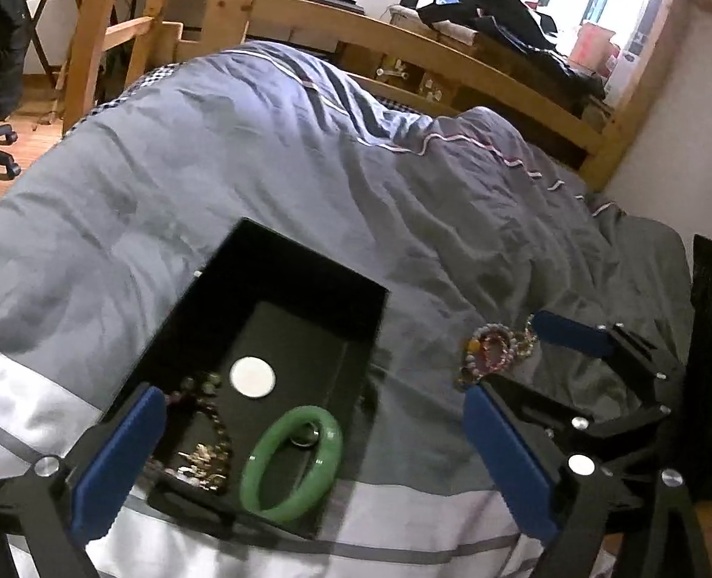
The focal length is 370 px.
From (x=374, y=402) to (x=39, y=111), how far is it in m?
2.135

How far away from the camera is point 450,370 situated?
0.323 metres

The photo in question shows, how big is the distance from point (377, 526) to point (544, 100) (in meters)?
0.993

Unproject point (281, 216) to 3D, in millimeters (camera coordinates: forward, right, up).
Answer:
(347, -70, 69)

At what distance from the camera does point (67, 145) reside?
0.776 feet

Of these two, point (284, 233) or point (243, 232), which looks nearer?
point (243, 232)

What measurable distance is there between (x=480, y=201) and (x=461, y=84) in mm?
579

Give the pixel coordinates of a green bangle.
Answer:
[291, 464]

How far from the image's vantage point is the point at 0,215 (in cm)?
17.0

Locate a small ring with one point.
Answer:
(303, 436)

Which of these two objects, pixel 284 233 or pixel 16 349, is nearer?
pixel 16 349

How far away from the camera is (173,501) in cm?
15.3

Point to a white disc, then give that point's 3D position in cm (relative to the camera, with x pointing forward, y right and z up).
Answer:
[251, 378], at (24.7, -7.1, -6.2)

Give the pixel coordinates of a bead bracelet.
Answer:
(200, 399)

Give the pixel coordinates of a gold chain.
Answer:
[200, 460]

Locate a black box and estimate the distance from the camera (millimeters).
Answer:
[284, 271], 272 millimeters

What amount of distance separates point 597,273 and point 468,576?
46.0 centimetres

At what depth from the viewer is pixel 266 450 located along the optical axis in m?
0.211

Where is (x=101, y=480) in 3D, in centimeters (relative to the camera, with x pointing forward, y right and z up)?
(6.1, -5.6, -4.4)

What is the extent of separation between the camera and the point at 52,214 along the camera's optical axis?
0.200 m

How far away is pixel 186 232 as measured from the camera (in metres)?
0.283

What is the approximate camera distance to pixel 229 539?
172mm

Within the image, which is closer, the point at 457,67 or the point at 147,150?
the point at 147,150
